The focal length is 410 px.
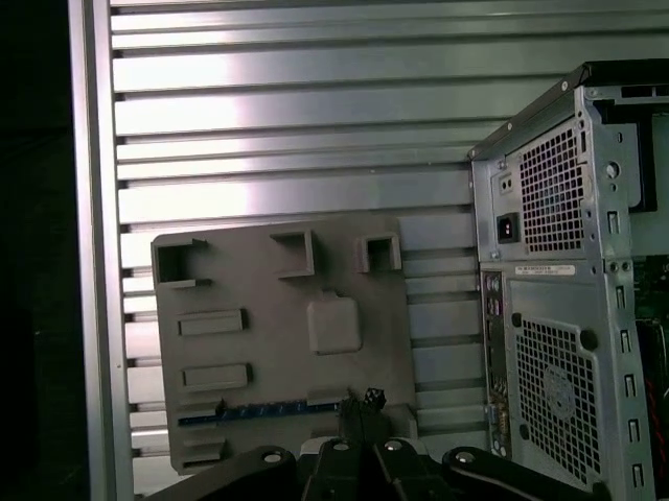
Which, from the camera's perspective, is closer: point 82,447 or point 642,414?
point 642,414

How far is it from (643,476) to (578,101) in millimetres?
192

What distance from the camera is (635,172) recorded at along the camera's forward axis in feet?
0.686

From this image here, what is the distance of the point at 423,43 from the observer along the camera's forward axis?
1.245 ft

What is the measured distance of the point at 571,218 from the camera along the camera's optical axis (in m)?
0.255

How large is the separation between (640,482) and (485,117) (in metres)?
0.299

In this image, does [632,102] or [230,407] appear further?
[230,407]

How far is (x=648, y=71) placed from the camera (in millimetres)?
211

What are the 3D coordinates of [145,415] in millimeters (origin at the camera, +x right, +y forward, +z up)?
(-166, 361, -142)

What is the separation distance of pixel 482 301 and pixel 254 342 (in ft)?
0.664

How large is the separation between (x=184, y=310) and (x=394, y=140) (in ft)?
0.789

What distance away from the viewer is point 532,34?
0.384 meters

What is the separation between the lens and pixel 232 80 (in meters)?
0.372

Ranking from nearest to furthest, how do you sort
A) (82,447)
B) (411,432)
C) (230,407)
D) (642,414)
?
(642,414) < (411,432) < (230,407) < (82,447)

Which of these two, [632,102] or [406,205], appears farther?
[406,205]

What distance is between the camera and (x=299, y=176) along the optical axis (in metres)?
0.373

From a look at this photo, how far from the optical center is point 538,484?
0.300ft

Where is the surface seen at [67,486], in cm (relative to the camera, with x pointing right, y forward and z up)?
(-74.3, 113.6, -64.5)

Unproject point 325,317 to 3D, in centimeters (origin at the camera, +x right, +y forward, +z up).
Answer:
(-0.5, 22.5, -3.4)

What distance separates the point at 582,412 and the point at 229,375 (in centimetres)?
25.7

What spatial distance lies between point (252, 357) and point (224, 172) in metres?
0.166

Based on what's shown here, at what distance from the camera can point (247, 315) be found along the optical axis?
359mm

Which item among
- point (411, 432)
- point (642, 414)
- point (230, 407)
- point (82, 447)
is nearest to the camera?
point (642, 414)
